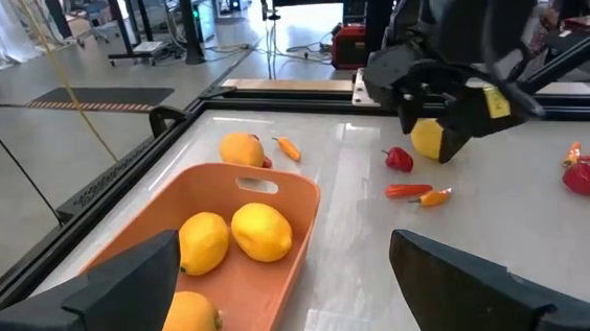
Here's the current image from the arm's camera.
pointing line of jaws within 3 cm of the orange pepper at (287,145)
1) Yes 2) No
2) No

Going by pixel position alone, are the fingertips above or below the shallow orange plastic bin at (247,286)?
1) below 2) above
2) above

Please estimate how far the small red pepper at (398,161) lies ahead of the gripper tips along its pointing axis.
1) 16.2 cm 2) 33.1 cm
2) 33.1 cm

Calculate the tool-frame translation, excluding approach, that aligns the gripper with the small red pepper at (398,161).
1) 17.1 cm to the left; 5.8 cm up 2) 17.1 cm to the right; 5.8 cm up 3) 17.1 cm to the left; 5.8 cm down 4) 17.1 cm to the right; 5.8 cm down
4) 17.1 cm to the right; 5.8 cm down

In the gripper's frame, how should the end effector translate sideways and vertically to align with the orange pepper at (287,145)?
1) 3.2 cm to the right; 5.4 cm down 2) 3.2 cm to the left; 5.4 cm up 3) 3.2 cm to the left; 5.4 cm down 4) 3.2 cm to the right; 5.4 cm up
1) 3.2 cm to the right; 5.4 cm down

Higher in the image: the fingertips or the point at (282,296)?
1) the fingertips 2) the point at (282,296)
1) the fingertips

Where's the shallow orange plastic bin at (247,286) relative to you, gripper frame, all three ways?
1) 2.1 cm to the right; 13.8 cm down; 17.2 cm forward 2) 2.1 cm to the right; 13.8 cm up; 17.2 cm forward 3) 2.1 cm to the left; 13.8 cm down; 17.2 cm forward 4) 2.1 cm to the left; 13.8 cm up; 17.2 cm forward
3) 2.1 cm to the left; 13.8 cm down; 17.2 cm forward

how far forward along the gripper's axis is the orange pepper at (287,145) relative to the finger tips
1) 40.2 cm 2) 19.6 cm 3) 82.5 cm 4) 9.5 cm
1) 40.2 cm

